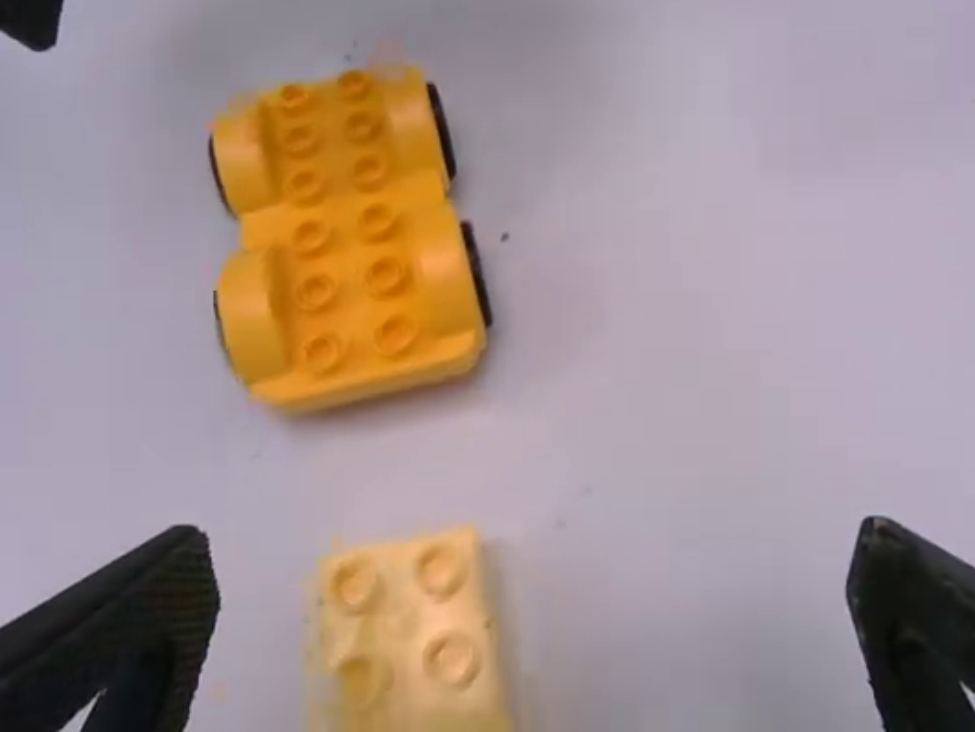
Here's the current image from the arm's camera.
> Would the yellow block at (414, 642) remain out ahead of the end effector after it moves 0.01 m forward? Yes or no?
yes
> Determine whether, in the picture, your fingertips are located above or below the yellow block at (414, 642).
above
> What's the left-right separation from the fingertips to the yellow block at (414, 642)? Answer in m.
0.02 to the left
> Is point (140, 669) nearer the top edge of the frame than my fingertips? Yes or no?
no
